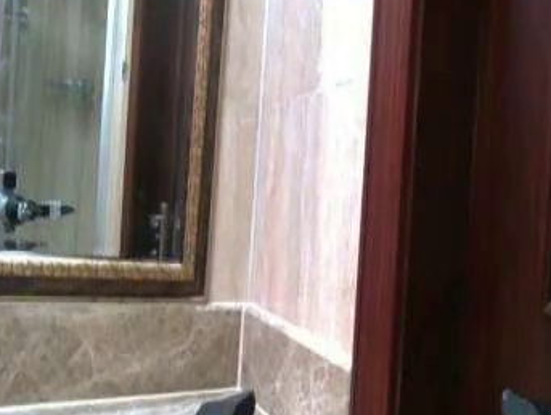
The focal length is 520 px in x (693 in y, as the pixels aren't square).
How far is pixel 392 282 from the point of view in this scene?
23.69 inches

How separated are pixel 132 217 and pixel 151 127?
9.73 inches

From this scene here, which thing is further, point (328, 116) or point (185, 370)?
point (185, 370)

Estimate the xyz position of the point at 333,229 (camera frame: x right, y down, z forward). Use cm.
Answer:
(8.5, 2.3, 74.9)

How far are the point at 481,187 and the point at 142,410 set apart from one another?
1.896 feet

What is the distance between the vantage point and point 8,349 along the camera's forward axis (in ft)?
2.691

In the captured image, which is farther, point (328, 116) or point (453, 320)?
point (328, 116)

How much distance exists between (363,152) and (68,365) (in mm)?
522

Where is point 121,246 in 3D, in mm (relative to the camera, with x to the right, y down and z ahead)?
(-523, 104, 1904)

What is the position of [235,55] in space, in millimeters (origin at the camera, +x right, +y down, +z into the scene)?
(-69, -209, 991)

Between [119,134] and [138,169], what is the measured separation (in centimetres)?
12.2

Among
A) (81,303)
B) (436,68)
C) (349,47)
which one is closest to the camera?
(436,68)

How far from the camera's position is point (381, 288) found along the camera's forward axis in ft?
2.018

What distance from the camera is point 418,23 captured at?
602mm

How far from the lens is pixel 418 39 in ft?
1.973

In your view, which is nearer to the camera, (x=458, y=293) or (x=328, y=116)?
(x=458, y=293)

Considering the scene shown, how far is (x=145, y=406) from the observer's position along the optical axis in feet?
2.860

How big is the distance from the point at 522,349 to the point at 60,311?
0.673 m

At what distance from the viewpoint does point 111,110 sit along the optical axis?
1.916 meters

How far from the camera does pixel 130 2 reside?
6.442 feet

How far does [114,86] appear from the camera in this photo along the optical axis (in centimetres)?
195.7

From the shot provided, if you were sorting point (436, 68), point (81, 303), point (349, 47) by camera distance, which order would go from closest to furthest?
point (436, 68), point (349, 47), point (81, 303)

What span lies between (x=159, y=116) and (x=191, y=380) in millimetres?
1138
